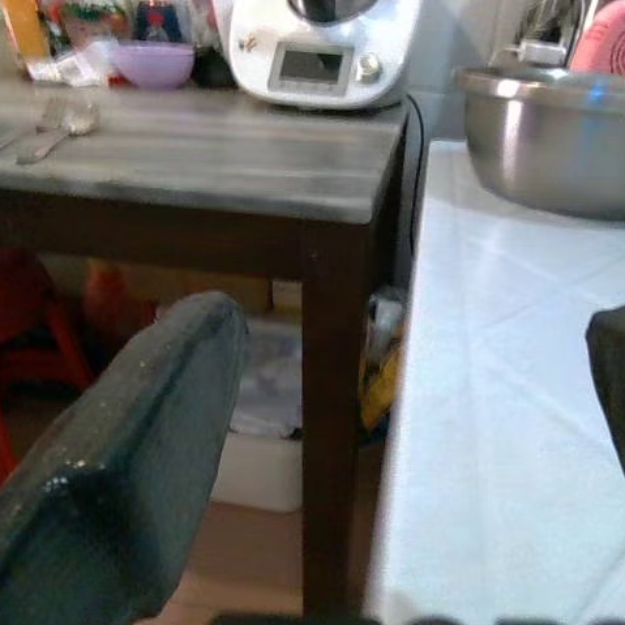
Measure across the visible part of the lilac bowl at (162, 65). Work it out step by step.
Physical size: about 13.0 cm
Edges: (114, 65), (192, 65)
Size in pixels = 192 - 114 = 78 px
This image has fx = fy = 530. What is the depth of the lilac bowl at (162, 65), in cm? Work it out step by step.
Depth = focal length * physical size / size in pixels = 530 * 13.0 / 78 = 88.3 cm
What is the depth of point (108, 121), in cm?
67.7
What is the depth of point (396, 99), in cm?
89.2
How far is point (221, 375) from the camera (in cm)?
8.6
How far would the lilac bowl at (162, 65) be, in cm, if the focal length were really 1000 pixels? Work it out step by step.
Depth = focal length * physical size / size in pixels = 1000 * 13.0 / 78 = 166.7 cm
